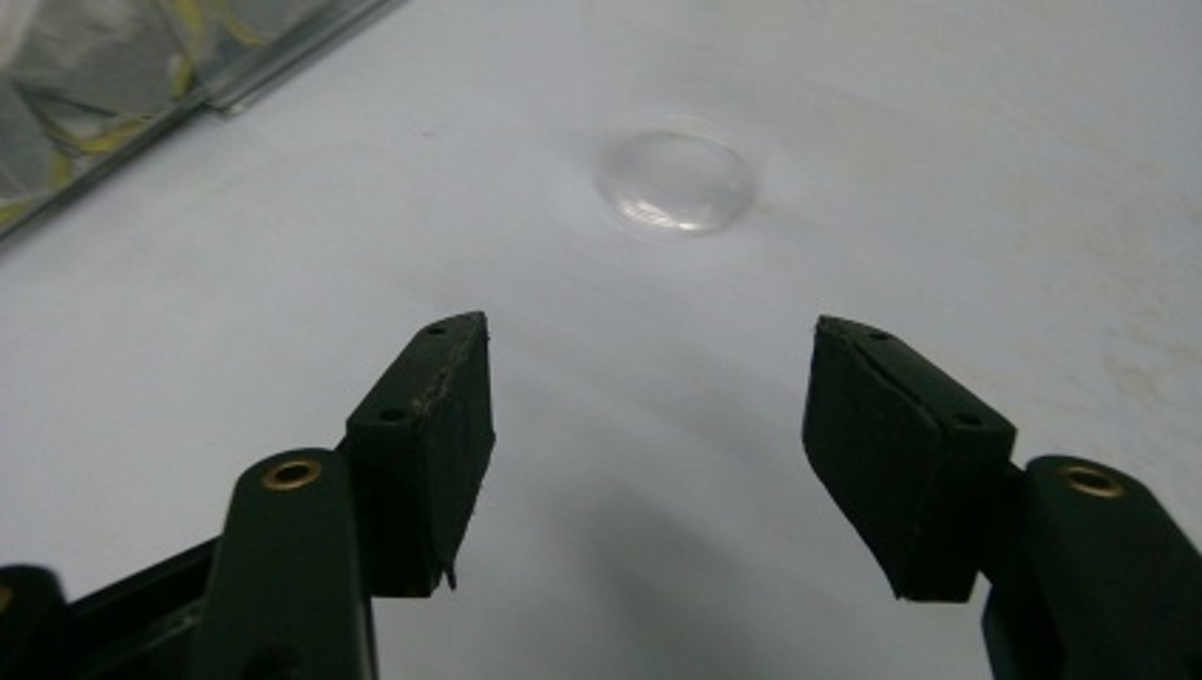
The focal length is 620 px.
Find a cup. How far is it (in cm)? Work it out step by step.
Position in the image: (676, 179)
Endpoints: (596, 177), (755, 177)
Apparent span = 755 − 596 = 159 px
Actual span ≈ 5.0 cm
Distance = focal length × actual span ÷ apparent span = 620 × 5.0 ÷ 159 = 19.5 cm
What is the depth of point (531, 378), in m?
0.152
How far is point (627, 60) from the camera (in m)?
0.228
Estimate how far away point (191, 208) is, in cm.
18.3
